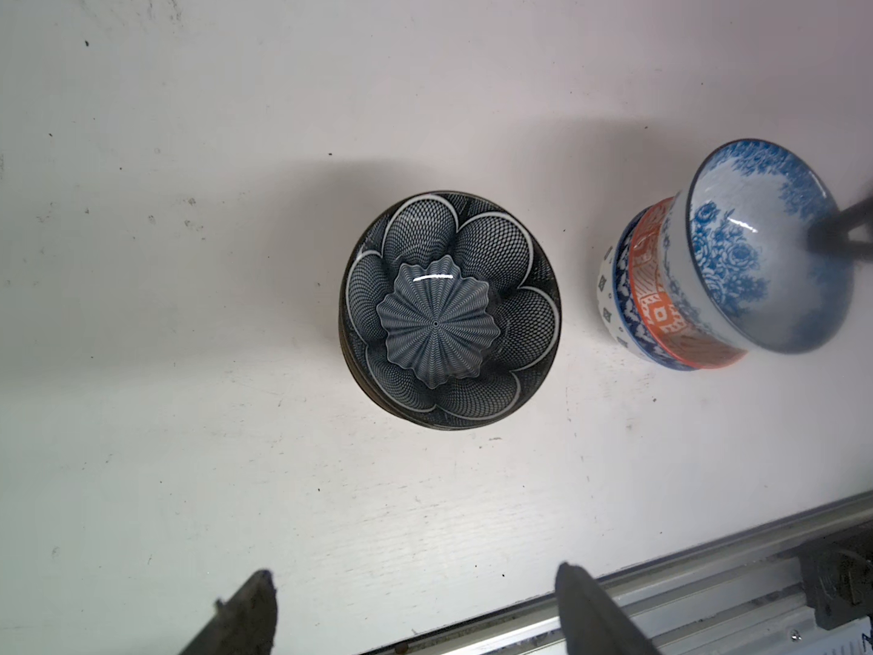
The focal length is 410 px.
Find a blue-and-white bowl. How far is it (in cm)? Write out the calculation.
Position in the image: (758, 291)
Endpoints: (703, 330), (821, 182)
Apparent size = sqrt((821 - 703)**2 + (330 - 182)**2) = 189 px
True size ~ 11.0 cm
Distance = focal length * true size / apparent size = 410 * 11.0 / 189 = 23.9 cm
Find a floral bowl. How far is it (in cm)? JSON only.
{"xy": [451, 311], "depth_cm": 24.9}
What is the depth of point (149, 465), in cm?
25.9
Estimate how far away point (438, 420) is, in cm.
19.5
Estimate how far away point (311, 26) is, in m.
0.306
